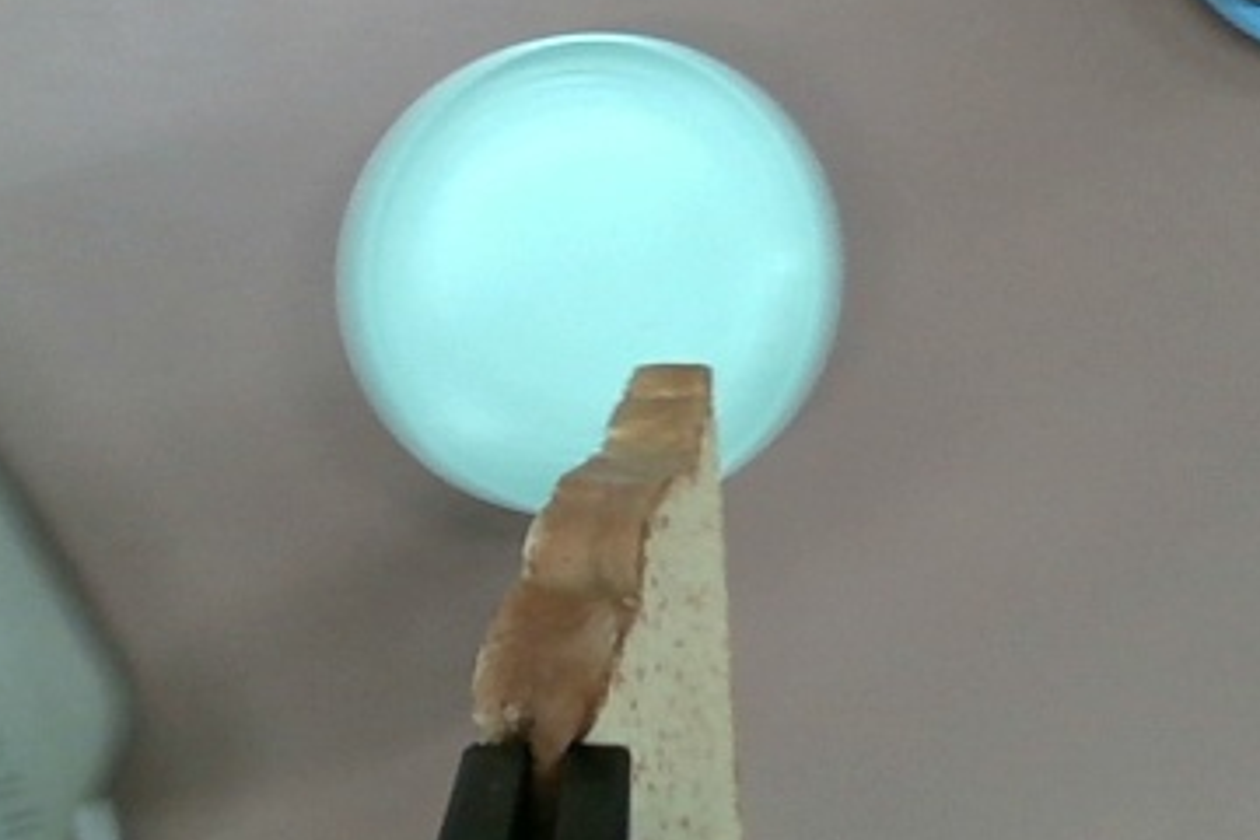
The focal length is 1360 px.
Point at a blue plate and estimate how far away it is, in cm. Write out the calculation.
Location: (596, 204)
Edge pixels: (342, 313), (833, 215)
Size in pixels = √((833 − 342)² + (313 − 215)²) = 501 px
Physical size ≈ 20.7 cm
Depth = focal length × physical size / size in pixels = 1360 × 20.7 / 501 = 56.2 cm
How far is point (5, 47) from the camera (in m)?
0.522
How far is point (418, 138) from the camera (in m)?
0.542
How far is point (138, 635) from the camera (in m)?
0.569
